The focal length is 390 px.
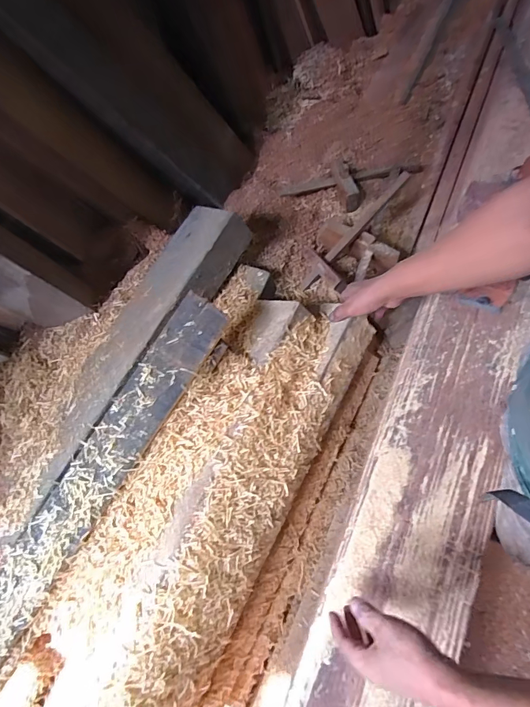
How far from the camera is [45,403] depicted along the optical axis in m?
0.817

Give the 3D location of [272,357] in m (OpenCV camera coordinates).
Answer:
(0.014, 0.008, 0.694)

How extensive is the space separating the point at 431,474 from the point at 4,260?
0.804 metres

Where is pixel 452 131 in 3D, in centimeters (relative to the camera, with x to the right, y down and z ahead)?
(49.8, -58.8, 104.2)

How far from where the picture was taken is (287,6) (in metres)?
1.091

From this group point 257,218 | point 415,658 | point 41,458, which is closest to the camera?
point 415,658

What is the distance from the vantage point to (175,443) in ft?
2.248

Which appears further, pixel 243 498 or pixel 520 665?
pixel 520 665

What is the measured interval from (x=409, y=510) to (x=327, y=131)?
3.122 ft

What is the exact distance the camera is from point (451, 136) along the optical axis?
3.421ft

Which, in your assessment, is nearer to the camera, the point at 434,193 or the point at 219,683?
the point at 219,683

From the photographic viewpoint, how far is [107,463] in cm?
67.4

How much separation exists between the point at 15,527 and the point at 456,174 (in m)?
1.263

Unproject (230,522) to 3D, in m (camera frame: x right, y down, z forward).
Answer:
(-0.054, 0.268, 0.622)

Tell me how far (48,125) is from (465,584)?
1043mm

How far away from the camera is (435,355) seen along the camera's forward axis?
68.4cm

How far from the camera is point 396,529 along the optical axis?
606 millimetres

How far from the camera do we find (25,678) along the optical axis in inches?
29.53

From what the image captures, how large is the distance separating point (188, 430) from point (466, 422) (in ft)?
1.536

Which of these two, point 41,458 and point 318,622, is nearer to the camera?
point 318,622

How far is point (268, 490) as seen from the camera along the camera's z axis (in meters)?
0.648

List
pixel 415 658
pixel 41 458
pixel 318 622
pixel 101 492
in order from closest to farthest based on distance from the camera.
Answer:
pixel 415 658 < pixel 318 622 < pixel 101 492 < pixel 41 458

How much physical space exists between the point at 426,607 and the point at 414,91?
1221 millimetres
